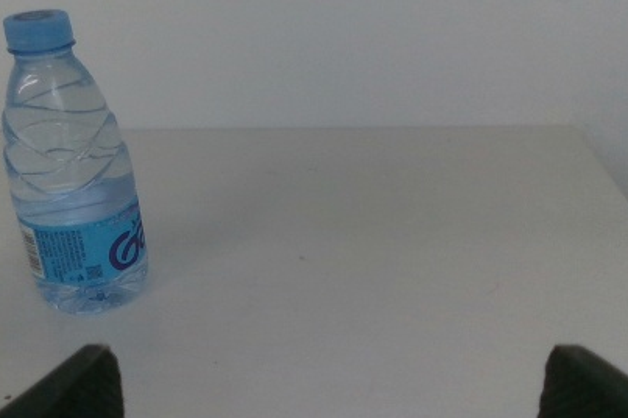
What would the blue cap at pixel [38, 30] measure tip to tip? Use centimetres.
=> 2.9 centimetres or so.
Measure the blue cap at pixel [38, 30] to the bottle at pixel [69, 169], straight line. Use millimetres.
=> About 70 millimetres apart.
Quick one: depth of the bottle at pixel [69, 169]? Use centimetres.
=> It's 36.3 centimetres away.
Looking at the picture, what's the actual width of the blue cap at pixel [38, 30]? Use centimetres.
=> 1.9 centimetres, roughly.
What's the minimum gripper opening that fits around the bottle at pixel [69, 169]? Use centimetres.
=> 6.2 centimetres, roughly.
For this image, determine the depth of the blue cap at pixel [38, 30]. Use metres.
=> Somewhere near 0.338 metres.
